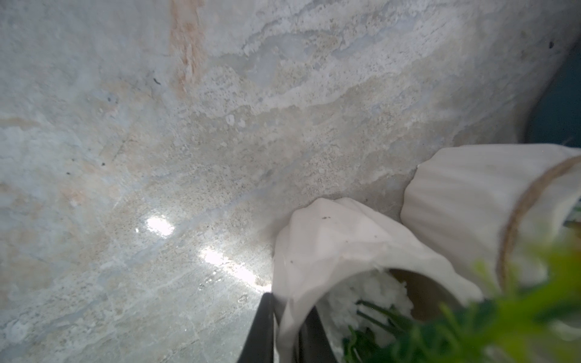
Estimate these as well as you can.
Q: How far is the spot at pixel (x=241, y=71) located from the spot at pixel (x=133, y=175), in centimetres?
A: Somewhere around 9.0 cm.
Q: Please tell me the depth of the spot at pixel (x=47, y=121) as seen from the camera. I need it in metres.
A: Somewhere near 0.115 m.
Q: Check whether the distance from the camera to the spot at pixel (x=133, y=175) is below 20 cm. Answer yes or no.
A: yes
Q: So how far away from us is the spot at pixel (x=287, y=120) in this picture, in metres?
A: 0.136 m from the camera.
